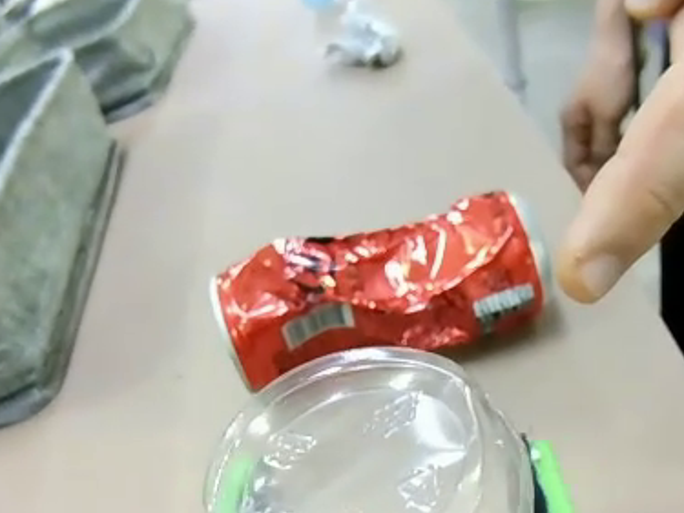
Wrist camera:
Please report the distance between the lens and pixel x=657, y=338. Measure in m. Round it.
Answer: 0.24 metres
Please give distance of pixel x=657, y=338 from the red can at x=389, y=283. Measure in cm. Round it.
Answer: 11 centimetres
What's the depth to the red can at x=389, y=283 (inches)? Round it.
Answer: 10 inches
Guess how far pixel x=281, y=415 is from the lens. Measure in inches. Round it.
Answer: 6 inches
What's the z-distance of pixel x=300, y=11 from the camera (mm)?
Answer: 692 millimetres
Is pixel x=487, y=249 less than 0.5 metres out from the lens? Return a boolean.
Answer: true
